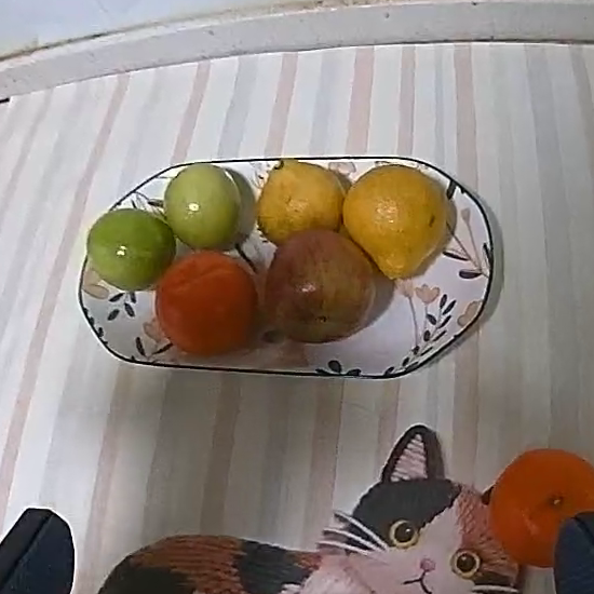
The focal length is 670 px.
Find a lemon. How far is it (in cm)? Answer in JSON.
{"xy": [396, 213], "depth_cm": 37.8}
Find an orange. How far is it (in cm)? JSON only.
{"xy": [540, 490], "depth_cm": 31.4}
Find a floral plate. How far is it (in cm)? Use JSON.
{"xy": [432, 310], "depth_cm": 40.6}
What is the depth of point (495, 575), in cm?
34.4
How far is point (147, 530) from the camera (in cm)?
39.6
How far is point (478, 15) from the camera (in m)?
0.48
